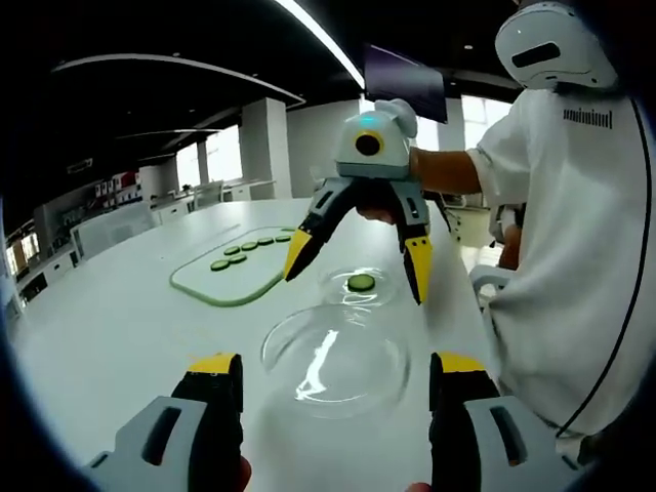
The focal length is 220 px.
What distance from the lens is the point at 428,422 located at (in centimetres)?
9.4

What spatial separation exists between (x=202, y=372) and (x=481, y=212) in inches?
195.28

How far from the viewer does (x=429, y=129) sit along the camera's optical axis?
3.85 meters

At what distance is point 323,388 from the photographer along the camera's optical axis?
130 millimetres

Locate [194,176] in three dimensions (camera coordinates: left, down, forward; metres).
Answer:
(4.345, -2.258, 5.413)

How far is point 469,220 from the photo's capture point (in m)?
3.25

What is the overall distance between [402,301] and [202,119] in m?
5.80

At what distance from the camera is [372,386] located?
12.9 cm

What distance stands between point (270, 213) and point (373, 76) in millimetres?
737

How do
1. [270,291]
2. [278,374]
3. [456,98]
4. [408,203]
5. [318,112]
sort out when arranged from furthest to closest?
[318,112] → [456,98] → [270,291] → [408,203] → [278,374]

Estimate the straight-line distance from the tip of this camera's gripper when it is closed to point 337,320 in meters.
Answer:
0.08

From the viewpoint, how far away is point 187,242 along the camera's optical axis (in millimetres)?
483

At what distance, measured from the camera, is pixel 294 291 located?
255mm

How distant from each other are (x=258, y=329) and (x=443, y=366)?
0.17 metres

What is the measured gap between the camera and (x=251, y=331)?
189mm

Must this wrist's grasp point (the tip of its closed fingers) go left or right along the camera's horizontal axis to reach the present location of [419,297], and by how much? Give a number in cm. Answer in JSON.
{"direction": "right", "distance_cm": 7.0}

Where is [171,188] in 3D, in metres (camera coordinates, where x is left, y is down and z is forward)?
(5.387, -2.039, 5.462)

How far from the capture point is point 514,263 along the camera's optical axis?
36.58 inches

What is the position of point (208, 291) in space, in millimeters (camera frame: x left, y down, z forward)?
(165, 55, 247)

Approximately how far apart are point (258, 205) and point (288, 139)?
5.04m

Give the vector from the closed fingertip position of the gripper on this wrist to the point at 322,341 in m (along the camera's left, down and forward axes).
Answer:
(0.008, 0.029, 0.052)

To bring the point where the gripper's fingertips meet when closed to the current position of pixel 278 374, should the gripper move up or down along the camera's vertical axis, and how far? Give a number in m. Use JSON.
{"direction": "down", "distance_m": 0.045}

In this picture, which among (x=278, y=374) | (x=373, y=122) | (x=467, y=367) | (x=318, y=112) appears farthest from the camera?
(x=318, y=112)

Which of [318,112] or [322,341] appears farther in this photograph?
[318,112]

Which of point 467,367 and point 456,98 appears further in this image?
point 456,98

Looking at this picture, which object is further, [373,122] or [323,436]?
[373,122]

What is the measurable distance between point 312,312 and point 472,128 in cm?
525.6
